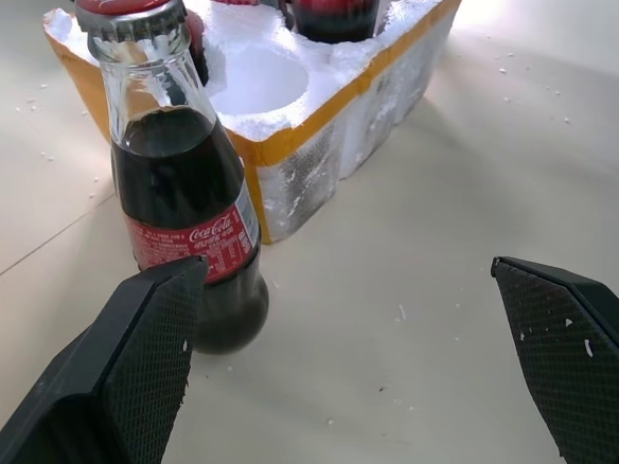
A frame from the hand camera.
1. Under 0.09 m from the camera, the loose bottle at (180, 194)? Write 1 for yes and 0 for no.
0
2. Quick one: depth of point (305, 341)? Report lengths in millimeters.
Its depth is about 228 mm.
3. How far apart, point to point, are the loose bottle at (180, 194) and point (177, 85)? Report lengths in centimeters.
Roughly 3.4 cm in a straight line.
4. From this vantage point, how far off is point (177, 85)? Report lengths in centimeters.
It's about 12.2 cm away.
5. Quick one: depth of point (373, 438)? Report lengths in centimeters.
19.9 cm or so.
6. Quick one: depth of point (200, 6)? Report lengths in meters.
Maybe 0.262 m.
